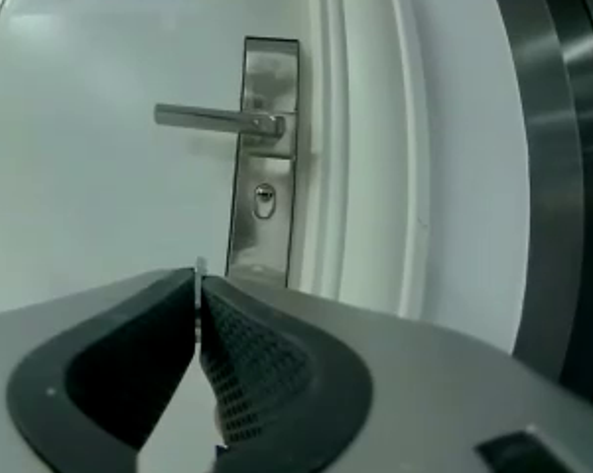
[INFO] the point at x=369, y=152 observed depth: 12.6 in.
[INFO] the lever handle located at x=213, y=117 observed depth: 10.2 in.
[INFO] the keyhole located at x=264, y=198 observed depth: 13.4 in.
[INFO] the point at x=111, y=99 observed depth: 11.6 in.
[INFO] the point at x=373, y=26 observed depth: 11.9 in.
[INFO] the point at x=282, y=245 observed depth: 13.8 in.
